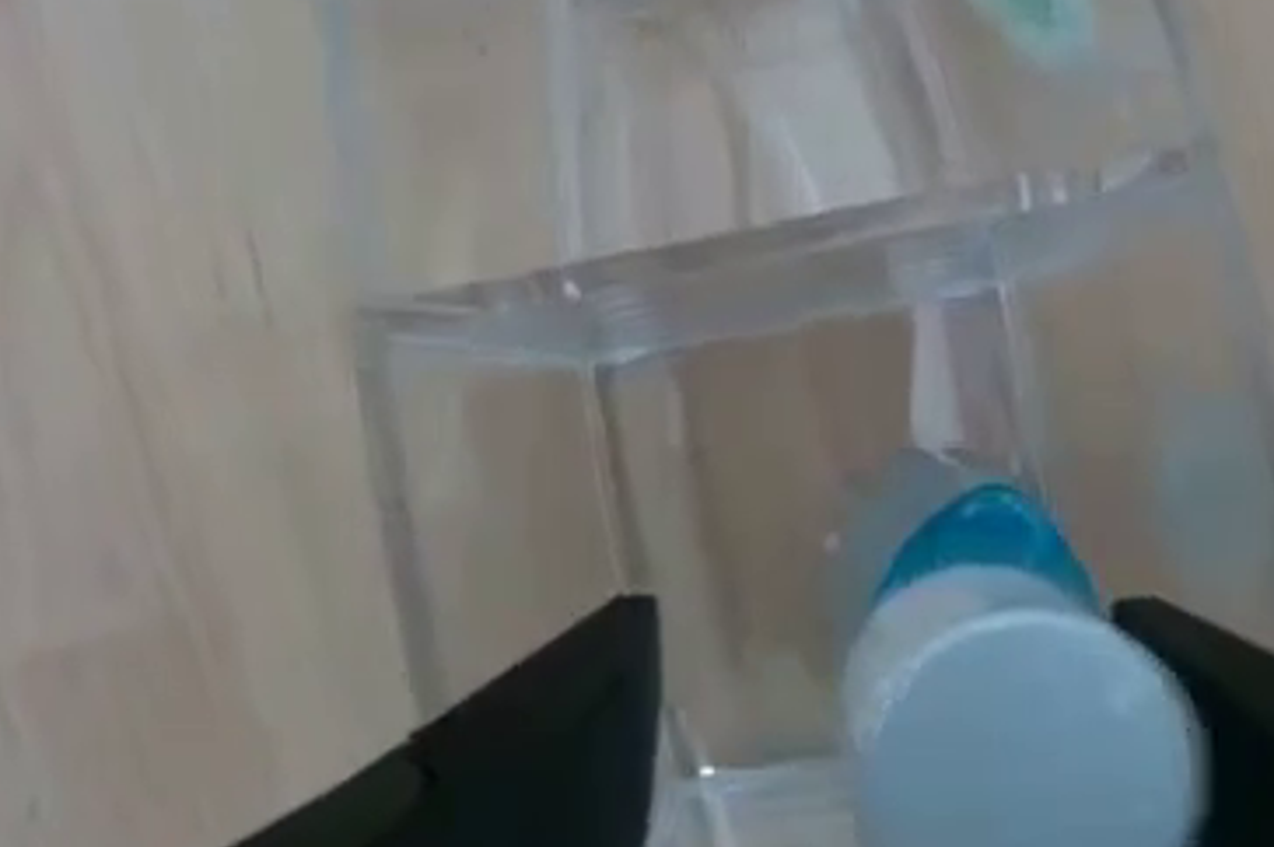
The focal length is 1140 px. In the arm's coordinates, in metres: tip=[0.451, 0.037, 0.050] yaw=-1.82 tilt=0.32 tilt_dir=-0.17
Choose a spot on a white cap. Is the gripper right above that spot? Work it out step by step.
White cap: at (1009, 750)
Where the gripper would land: (903, 647)
Error right in the image ≈ 0.004 m
Error up in the image ≈ 0.000 m
Image right, in the arm's axes = (cos(yaw), sin(yaw)) = (cos(-1.82), sin(-1.82)) = (-0.247, -0.969)
Image up, in the arm's axes = (-sin(yaw), cos(yaw)) = (0.969, -0.247)
Move = error right · image right + error up · image up = 0.004 · (-0.247, -0.969) + 0.000 · (0.969, -0.247) = (-0.001, -0.004) m
Target = tip + move = (0.451, 0.037) + (-0.001, -0.004) = (0.450, 0.033) m
Distance to move = √((-0.001)² + (-0.004)²) = 0.004 m
Lined up (within 0.02 m)? 0.004 < 0.02, so yes
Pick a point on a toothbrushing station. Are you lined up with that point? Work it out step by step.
Toothbrushing station: at (834, 358)
Where the gripper would land: (903, 647)
Error right in the image ≈ -0.007 m
Error up in the image ≈ 0.030 m
Image right, in the arm's axes = (cos(yaw), sin(yaw)) = (cos(-1.82), sin(-1.82)) = (-0.247, -0.969)
Image up, in the arm's axes = (-sin(yaw), cos(yaw)) = (0.969, -0.247)
Move = error right · image right + error up · image up = -0.007 · (-0.247, -0.969) + 0.030 · (0.969, -0.247) = (0.031, -0.001) m
Target = tip + move = (0.451, 0.037) + (0.031, -0.001) = (0.482, 0.036) m
Distance to move = √(0.031² + (-0.001)²) = 0.031 m
Lined up (within 0.02 m)? 0.031 ≥ 0.02, so no
